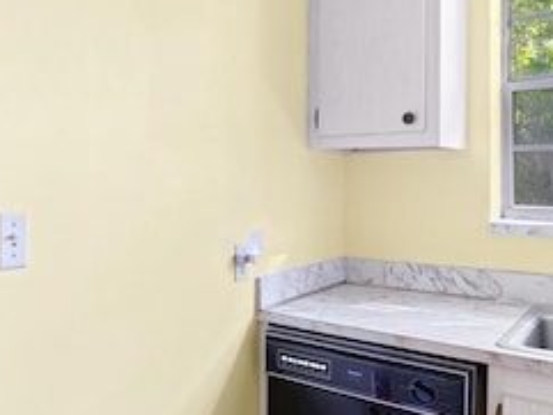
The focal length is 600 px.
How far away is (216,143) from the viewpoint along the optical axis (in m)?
1.82

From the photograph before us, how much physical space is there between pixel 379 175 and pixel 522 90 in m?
0.59

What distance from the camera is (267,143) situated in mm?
2068

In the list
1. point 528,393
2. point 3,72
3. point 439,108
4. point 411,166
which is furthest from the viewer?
point 411,166

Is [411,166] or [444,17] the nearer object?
[444,17]

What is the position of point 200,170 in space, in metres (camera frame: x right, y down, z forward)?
(-0.23, -0.11, 1.76)

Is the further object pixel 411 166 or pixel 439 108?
pixel 411 166

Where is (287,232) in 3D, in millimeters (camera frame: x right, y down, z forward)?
(25, 84, 2193)

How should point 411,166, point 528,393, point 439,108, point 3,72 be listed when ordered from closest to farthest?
point 3,72, point 528,393, point 439,108, point 411,166

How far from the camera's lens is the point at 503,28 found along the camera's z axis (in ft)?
7.64

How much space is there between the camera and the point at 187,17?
1684 mm

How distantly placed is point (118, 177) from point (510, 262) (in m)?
1.48

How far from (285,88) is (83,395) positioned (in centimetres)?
125

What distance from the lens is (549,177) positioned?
2296mm

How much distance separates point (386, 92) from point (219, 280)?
87 centimetres

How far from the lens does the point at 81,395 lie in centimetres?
139

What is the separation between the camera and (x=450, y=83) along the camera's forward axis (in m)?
2.12

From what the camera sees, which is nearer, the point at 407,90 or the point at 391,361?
the point at 391,361

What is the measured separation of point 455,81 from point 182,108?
1012mm

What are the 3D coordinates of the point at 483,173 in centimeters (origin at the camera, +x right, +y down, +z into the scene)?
(73, -13, 231)

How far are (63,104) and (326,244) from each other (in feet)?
4.52

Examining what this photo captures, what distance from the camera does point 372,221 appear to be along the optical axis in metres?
2.52

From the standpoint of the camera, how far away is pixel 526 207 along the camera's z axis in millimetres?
2328
